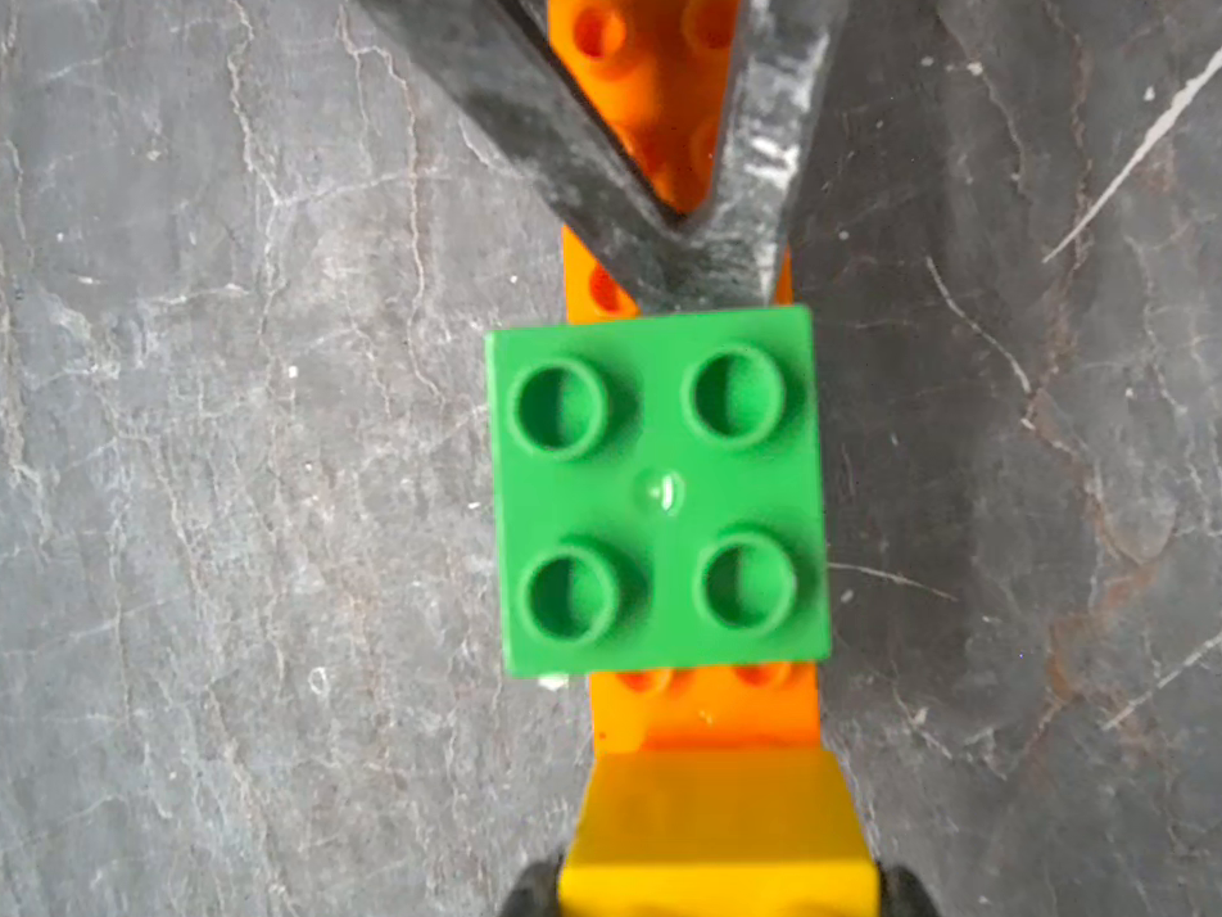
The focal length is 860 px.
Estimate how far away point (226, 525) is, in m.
0.18
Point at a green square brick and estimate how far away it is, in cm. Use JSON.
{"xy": [664, 559], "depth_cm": 8.2}
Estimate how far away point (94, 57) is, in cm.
18.3
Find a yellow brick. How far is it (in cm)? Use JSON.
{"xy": [715, 885], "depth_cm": 8.0}
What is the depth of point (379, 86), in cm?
18.0
